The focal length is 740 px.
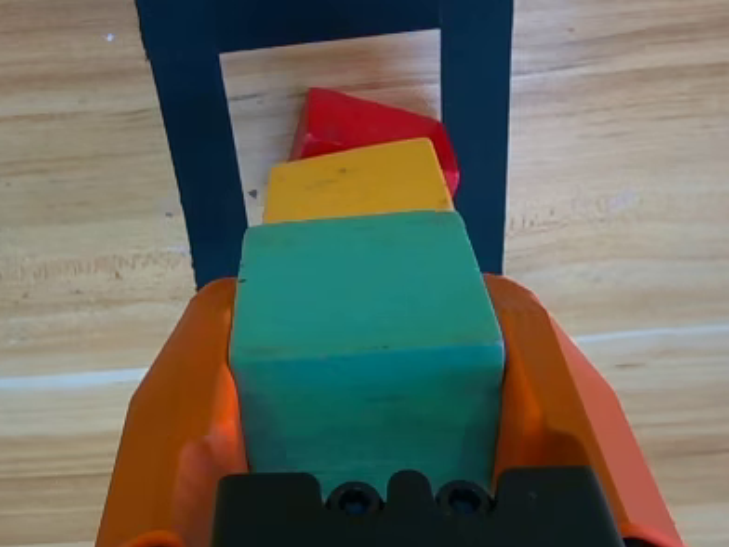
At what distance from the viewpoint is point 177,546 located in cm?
8.5

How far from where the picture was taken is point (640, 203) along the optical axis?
23.5 cm

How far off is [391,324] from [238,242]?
0.13 metres

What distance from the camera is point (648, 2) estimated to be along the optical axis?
20.3 cm

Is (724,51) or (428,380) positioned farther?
(724,51)

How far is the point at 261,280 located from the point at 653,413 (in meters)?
0.21

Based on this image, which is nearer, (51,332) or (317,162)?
(317,162)

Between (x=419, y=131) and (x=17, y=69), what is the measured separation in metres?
0.12

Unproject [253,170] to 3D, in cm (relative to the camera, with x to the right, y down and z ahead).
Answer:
(-3.4, -3.2, 22.3)

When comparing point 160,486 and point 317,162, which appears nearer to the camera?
point 160,486

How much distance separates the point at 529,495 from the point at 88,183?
18.4 cm

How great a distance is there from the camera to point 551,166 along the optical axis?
0.23 metres

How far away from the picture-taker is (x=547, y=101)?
21.6 centimetres

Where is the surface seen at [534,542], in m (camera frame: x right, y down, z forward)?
(0.017, 0.026, 0.073)

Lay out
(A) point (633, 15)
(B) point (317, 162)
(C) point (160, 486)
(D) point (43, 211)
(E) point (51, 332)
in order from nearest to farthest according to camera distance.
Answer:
(C) point (160, 486)
(B) point (317, 162)
(A) point (633, 15)
(D) point (43, 211)
(E) point (51, 332)

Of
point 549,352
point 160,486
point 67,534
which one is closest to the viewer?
point 160,486

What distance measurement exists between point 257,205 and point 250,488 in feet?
0.52

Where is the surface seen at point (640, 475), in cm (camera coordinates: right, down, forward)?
(3.5, 2.6, 9.7)

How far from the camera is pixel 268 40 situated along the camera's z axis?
0.664ft

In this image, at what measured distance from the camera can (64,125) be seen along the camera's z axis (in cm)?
21.2

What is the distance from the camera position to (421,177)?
0.15 m

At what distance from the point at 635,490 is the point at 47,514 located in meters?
0.28

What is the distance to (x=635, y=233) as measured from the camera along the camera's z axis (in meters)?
0.24
